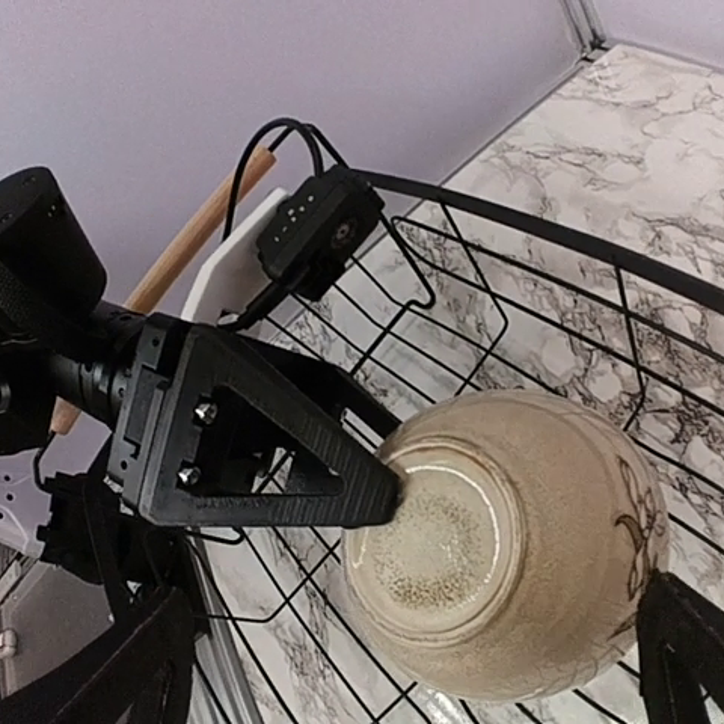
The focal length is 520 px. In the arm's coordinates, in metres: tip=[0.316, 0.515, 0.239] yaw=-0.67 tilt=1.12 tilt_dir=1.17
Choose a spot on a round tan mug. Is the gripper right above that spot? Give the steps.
Round tan mug: pixel (498, 589)
Where the gripper would land: (486, 630)
Error right in the image ≈ 0.006 m
Error up in the image ≈ 0.011 m
Image right, in the arm's axes = (cos(yaw), sin(yaw)) = (cos(-0.67), sin(-0.67)) = (0.784, -0.621)
Image up, in the arm's axes = (-sin(yaw), cos(yaw)) = (0.621, 0.784)
Move = error right × image right + error up × image up = 0.006 × (0.784, -0.621) + 0.011 × (0.621, 0.784) = (0.012, 0.005) m
Goal = tip + move = (0.316, 0.515) + (0.012, 0.005) = (0.328, 0.520) m
Distance to move = √(0.012² + 0.005²) = 0.013 m
Lined up (within 0.02 m)? 0.013 < 0.02, so yes
